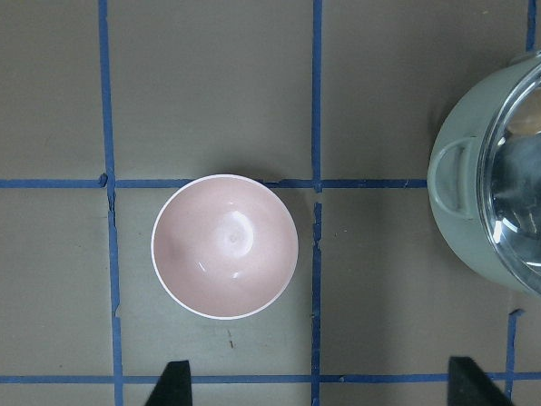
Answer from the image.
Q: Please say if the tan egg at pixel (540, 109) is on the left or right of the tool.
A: Right
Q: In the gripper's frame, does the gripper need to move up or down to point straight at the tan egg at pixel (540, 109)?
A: Up
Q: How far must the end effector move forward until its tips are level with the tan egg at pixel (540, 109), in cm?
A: 26.4 centimeters
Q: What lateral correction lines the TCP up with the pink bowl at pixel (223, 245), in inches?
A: 3.2 inches to the left
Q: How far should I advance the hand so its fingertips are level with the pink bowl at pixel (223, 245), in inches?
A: 12.9 inches
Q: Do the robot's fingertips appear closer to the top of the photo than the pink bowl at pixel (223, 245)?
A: No
